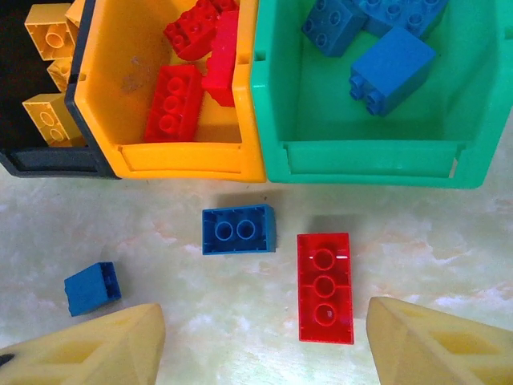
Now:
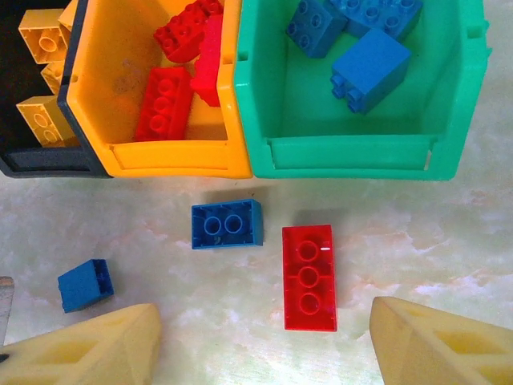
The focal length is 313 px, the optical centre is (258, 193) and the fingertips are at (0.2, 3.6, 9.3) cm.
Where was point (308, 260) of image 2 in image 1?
[324, 269]
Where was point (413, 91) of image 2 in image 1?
[435, 94]
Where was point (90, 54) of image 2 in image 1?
[98, 51]
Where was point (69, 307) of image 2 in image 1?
[76, 311]
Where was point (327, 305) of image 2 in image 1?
[343, 316]
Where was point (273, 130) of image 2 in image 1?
[288, 132]
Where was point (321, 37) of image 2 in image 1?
[339, 35]
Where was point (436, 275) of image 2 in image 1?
[458, 287]
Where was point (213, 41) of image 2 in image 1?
[226, 38]
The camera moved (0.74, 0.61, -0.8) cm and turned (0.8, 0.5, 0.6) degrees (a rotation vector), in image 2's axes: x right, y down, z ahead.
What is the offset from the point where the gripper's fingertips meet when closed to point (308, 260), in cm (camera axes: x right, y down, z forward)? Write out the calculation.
Same point in image 1: (324, 269)
Lens distortion: small
Corrected for the turn = (324, 269) rotated by (-0.8, -0.5, -0.6) degrees = (322, 273)
Shift in x = 322 − 308 = 14 px
Pixels from centre = 322 − 258 = 64 px
Depth = (focal length × move right − pixels from centre × move ahead) ÷ shift = (313 × 0.74 − 64 × (-0.8)) ÷ 14 = (231.62 − (-51.2)) ÷ 14 = 282.82 ÷ 14 = 20.2 cm
Right of the camera = (x − centre x) × depth ÷ focal length = (308 − 258) × 20.2 ÷ 313 = 3.2 cm
Down from the camera = (y − centre y) × depth ÷ focal length = (260 − 193) × 20.2 ÷ 313 = 4.3 cm
Offset = (right, down, depth) − fingertips = (3.2, 4.3, 20.2) − (0.2, 3.6, 9.3) = (3.0, 0.7, 10.9) cm
Would closing now pinch that exact spot? no
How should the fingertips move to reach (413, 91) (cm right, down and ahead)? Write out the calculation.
Same point in image 1: (435, 94)
Lens distortion: small
Corrected for the turn = (435, 94) rotated by (-0.8, -0.5, -0.6) degrees = (430, 97)
Shift in x = 430 − 413 = 17 px
Pixels from centre = 430 − 258 = 172 px
Depth = (focal length × move right − pixels from centre × move ahead) ÷ shift = (313 × 0.74 − 172 × (-0.8)) ÷ 17 = (231.62 − (-137.6)) ÷ 17 = 369.22 ÷ 17 = 21.7 cm
Right of the camera = (x − centre x) × depth ÷ focal length = (413 − 258) × 21.7 ÷ 313 = 10.7 cm
Down from the camera = (y − centre y) × depth ÷ focal length = (91 − 193) × 21.7 ÷ 313 = -7.1 cm
Offset = (right, down, depth) − fingertips = (10.7, -7.1, 21.7) − (0.2, 3.6, 9.3) = (10.5, -10.7, 12.4) cm
Would closing now pinch that exact spot? no
